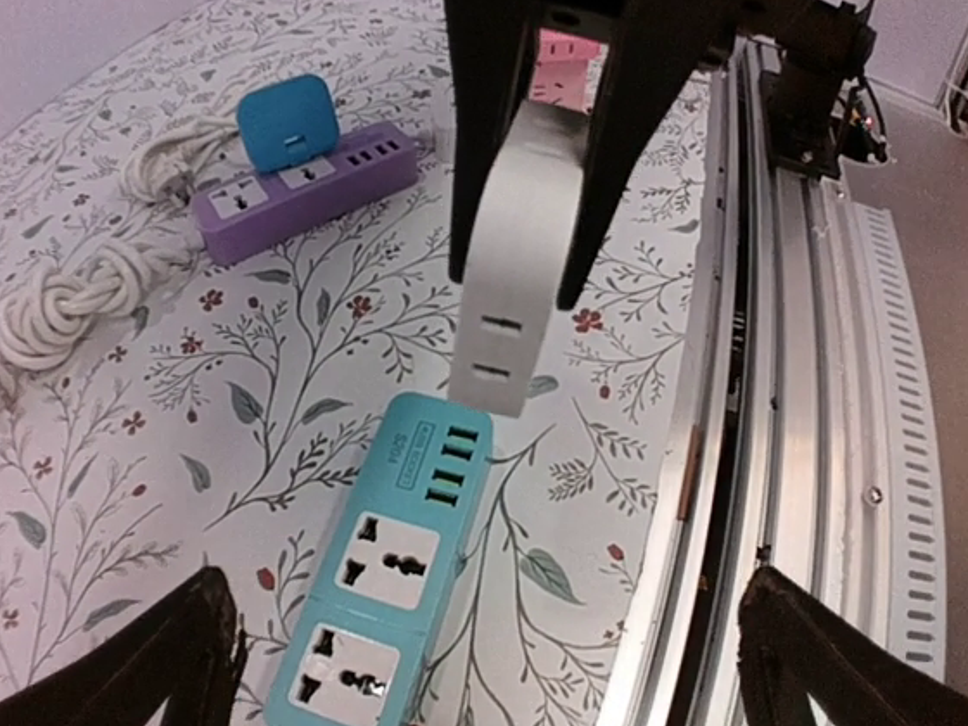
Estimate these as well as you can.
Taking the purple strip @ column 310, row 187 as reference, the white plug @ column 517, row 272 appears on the right side in the photo.
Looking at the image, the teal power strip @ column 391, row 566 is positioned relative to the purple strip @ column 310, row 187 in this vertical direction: down.
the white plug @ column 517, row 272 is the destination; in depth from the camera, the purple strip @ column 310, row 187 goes closer
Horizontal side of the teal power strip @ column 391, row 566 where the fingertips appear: right
